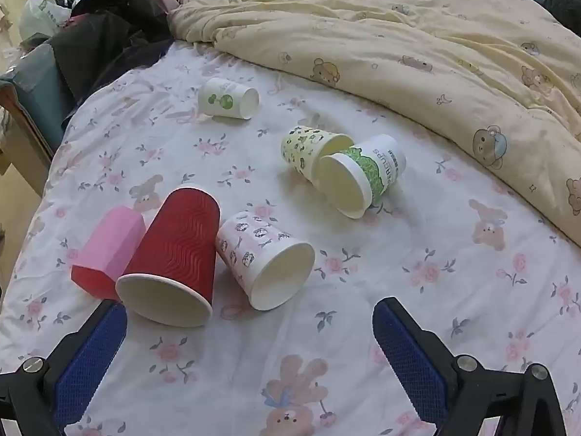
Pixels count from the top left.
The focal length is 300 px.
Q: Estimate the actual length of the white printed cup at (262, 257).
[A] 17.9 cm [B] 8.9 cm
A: [B] 8.9 cm
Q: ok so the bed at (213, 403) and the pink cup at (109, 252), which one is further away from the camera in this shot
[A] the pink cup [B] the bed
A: [A] the pink cup
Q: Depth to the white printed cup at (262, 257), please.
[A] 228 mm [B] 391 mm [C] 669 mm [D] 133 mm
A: [A] 228 mm
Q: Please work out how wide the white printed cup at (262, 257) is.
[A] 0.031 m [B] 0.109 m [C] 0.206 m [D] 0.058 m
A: [D] 0.058 m
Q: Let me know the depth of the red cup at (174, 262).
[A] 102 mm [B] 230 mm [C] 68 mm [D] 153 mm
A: [B] 230 mm
